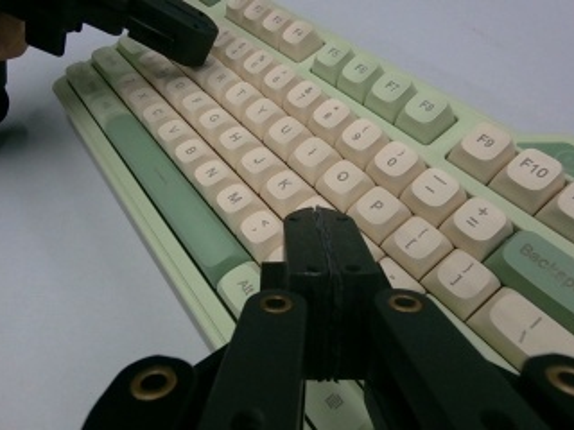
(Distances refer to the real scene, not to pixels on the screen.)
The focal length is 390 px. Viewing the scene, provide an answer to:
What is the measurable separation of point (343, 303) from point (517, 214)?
0.09 meters

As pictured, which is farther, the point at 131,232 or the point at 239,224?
the point at 131,232

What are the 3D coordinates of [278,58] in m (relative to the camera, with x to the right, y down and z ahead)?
(-0.004, -0.083, 0.207)

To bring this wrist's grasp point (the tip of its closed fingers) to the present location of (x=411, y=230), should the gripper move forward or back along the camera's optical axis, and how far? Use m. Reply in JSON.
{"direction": "forward", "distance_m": 0.021}

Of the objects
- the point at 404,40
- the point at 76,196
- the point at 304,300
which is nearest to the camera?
the point at 304,300

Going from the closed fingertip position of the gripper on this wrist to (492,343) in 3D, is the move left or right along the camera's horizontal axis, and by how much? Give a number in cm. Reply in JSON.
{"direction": "right", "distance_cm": 5.2}

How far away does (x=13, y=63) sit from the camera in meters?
0.31

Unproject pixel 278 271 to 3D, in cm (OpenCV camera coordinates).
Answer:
(-0.2, 1.2, 8.2)

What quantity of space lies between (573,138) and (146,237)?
0.568 feet

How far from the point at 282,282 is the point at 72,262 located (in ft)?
0.49

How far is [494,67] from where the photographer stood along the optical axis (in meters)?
0.22

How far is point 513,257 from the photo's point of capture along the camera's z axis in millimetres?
120

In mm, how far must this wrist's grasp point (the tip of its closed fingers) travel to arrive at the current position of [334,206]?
42

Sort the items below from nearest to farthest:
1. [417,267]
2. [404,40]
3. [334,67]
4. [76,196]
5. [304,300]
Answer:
1. [304,300]
2. [417,267]
3. [334,67]
4. [76,196]
5. [404,40]

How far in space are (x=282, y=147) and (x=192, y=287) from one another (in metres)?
0.07

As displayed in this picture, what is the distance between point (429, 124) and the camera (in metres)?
0.15

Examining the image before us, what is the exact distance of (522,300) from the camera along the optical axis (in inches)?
4.49

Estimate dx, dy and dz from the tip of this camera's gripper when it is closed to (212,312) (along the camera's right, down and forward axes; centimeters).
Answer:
(-3.3, 2.8, 2.4)

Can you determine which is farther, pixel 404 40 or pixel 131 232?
pixel 404 40

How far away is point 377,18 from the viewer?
263 millimetres

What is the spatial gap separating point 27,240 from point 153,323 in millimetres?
95

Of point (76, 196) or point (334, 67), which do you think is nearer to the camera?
point (334, 67)

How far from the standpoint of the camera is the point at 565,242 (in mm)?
127

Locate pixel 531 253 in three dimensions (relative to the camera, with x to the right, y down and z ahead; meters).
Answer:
(0.075, 0.012, 0.119)

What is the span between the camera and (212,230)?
5.99 inches

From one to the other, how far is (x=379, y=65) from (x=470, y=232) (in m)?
0.09

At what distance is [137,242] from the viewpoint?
0.619ft
